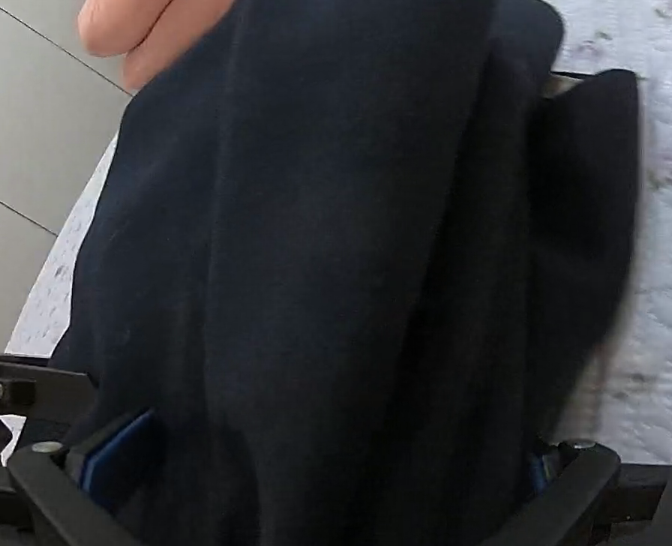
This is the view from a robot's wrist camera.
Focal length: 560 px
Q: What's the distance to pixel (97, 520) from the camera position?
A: 66 millimeters
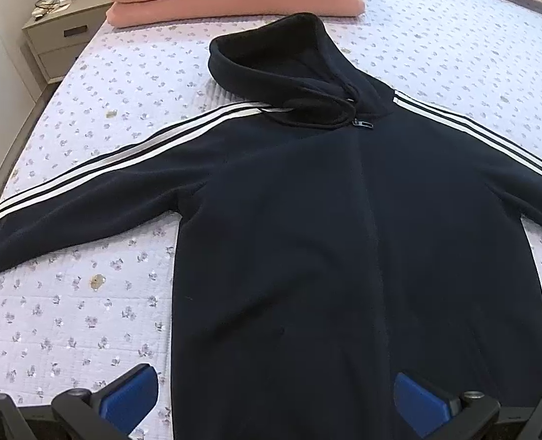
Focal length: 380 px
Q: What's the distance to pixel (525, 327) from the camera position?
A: 413 millimeters
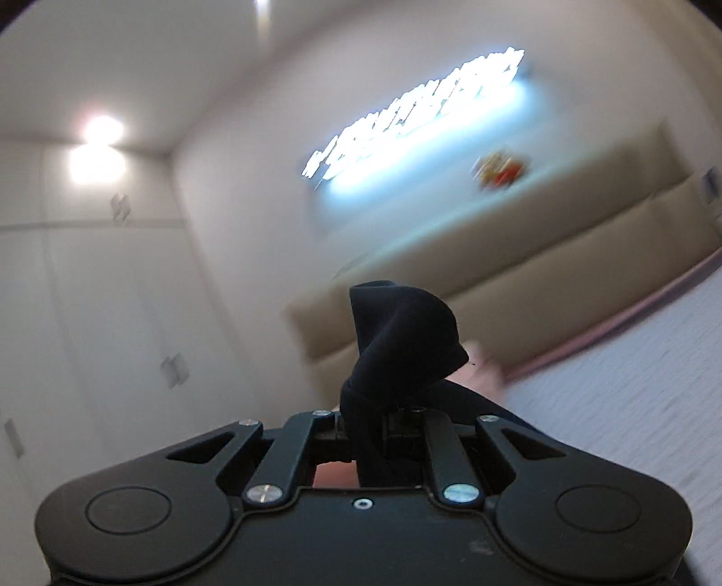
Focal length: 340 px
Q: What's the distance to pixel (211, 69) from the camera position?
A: 1335 millimeters
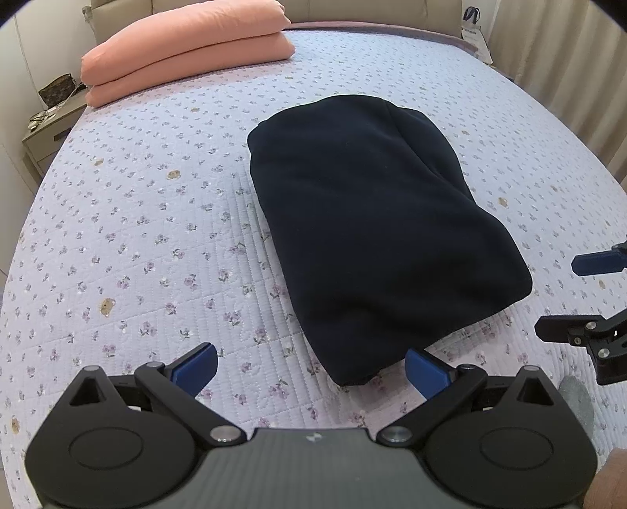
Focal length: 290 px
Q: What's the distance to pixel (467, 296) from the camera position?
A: 220 millimeters
